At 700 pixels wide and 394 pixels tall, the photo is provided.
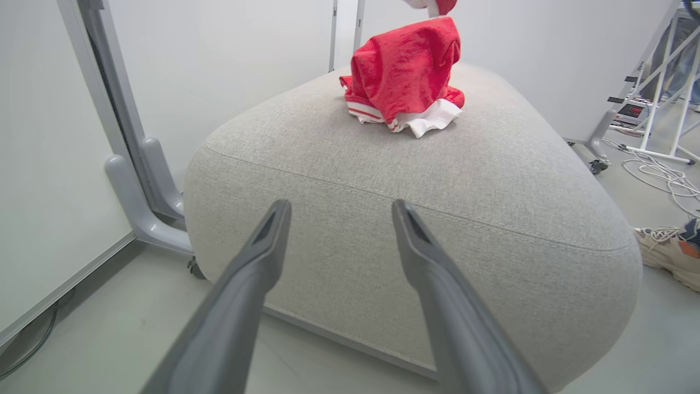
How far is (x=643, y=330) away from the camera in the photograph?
0.525 metres

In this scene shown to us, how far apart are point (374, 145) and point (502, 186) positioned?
5.53 inches

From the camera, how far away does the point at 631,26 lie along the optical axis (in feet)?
3.069

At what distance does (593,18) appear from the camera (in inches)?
38.29

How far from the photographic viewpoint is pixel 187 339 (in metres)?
0.055

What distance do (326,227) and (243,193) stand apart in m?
0.106

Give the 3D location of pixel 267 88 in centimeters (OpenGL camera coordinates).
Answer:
(-27.4, 33.8, -88.3)

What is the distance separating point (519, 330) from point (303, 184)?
257 millimetres

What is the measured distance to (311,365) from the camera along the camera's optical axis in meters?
0.432

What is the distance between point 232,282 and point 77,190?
0.540 meters

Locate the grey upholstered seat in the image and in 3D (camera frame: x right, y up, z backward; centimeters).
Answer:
(383, 164), at (3.6, 2.7, -28.7)

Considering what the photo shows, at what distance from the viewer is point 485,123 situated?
0.375 metres

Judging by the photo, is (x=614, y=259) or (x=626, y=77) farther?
(x=626, y=77)

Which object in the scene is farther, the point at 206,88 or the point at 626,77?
the point at 626,77

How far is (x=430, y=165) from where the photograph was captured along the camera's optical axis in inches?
11.25

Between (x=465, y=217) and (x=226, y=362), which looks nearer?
(x=226, y=362)

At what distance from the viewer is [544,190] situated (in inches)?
10.48

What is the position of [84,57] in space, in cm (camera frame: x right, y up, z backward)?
(-40.2, 20.1, -38.1)
